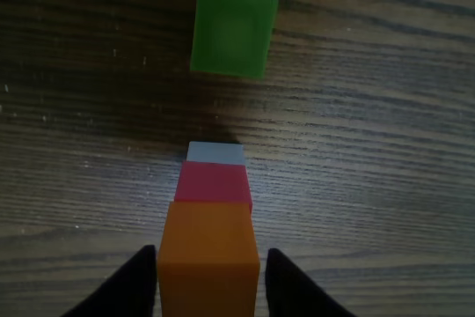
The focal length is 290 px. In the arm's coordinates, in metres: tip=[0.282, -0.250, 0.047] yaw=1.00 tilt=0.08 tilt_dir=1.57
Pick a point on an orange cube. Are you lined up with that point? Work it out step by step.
Orange cube: pixel (208, 273)
Spot straight below the gripper: (208, 264)
Error right in the image ~ 0.000 m
Error up in the image ~ 0.014 m (measured parallel to the ground, though from here the point appears below the landing spot)
Image right, in the arm's axes = (cos(yaw), sin(yaw)) = (cos(1.00), sin(1.00)) = (0.540, 0.841)
Image up, in the arm's axes = (-sin(yaw), cos(yaw)) = (-0.841, 0.540)
Move = error right * image right + error up * image up = 0.000 * (0.540, 0.841) + 0.014 * (-0.841, 0.540) = (-0.012, 0.008) m
New position = tip + move = (0.282, -0.250) + (-0.012, 0.008) = (0.270, -0.242) m
Length of the move = sqrt((-0.012)**2 + 0.008**2) = 0.014 m
Lined up (within 0.02 m)? 0.014 < 0.02, so yes
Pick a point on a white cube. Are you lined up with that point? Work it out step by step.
White cube: pixel (215, 153)
Spot straight below the gripper: (208, 264)
Error right in the image ~ 0.004 m
Error up in the image ~ 0.022 m
Image right, in the arm's axes = (cos(yaw), sin(yaw)) = (cos(1.00), sin(1.00)) = (0.540, 0.841)
Image up, in the arm's axes = (-sin(yaw), cos(yaw)) = (-0.841, 0.540)
Move = error right * image right + error up * image up = 0.004 * (0.540, 0.841) + 0.022 * (-0.841, 0.540) = (-0.016, 0.015) m
New position = tip + move = (0.282, -0.250) + (-0.016, 0.015) = (0.266, -0.235) m
Length of the move = sqrt((-0.016)**2 + 0.015**2) = 0.022 m
Lined up (within 0.02 m)? 0.022 >= 0.02, so no
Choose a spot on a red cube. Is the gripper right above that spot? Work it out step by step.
Red cube: pixel (214, 184)
Spot straight below the gripper: (208, 264)
Error right in the image ~ 0.003 m
Error up in the image ~ 0.021 m
Image right, in the arm's axes = (cos(yaw), sin(yaw)) = (cos(1.00), sin(1.00)) = (0.540, 0.841)
Image up, in the arm's axes = (-sin(yaw), cos(yaw)) = (-0.841, 0.540)
Move = error right * image right + error up * image up = 0.003 * (0.540, 0.841) + 0.021 * (-0.841, 0.540) = (-0.016, 0.014) m
New position = tip + move = (0.282, -0.250) + (-0.016, 0.014) = (0.266, -0.236) m
Length of the move = sqrt((-0.016)**2 + 0.014**2) = 0.021 m
Lined up (within 0.02 m)? 0.021 >= 0.02, so no
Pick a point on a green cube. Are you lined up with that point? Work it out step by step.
Green cube: pixel (232, 35)
Spot straight below the gripper: (208, 264)
Error right in the image ~ 0.010 m
Error up in the image ~ 0.070 m
Image right, in the arm's axes = (cos(yaw), sin(yaw)) = (cos(1.00), sin(1.00)) = (0.540, 0.841)
Image up, in the arm's axes = (-sin(yaw), cos(yaw)) = (-0.841, 0.540)
Move = error right * image right + error up * image up = 0.010 * (0.540, 0.841) + 0.070 * (-0.841, 0.540) = (-0.053, 0.046) m
New position = tip + move = (0.282, -0.250) + (-0.053, 0.046) = (0.229, -0.204) m
Length of the move = sqrt((-0.053)**2 + 0.046**2) = 0.070 m
Lined up (within 0.02 m)? 0.070 >= 0.02, so no
